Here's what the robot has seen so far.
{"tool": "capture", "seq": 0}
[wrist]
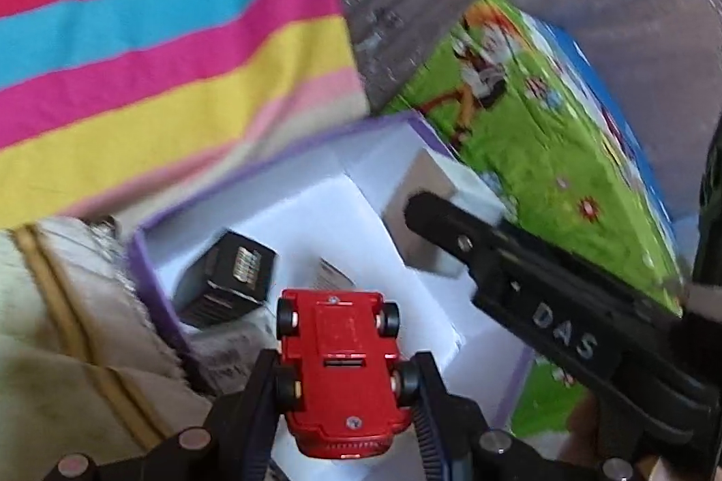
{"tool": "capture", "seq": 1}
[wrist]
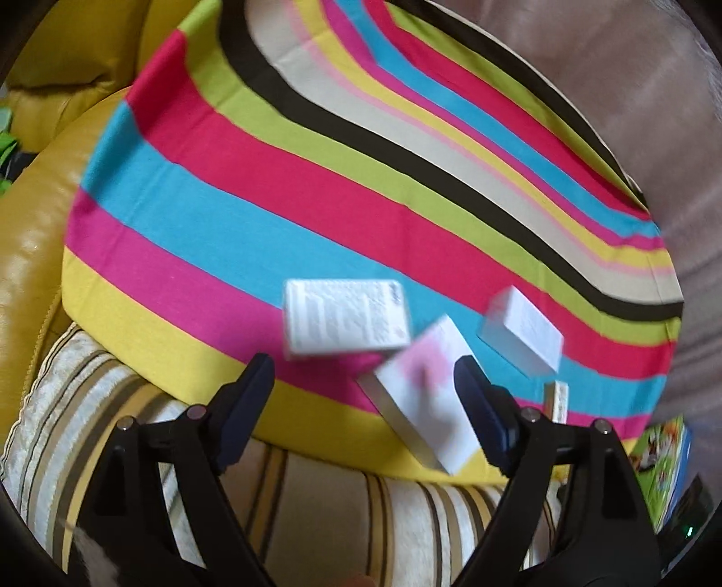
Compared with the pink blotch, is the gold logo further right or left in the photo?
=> right
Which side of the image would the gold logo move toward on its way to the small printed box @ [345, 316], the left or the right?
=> left
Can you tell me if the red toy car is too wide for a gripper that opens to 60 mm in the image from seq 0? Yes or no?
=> no
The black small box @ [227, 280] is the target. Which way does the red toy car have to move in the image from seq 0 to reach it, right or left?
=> left
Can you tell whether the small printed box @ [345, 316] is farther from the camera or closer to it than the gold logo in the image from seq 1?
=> closer
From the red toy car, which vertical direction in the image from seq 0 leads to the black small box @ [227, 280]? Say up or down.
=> up
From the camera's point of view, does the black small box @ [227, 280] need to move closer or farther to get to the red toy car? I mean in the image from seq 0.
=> closer
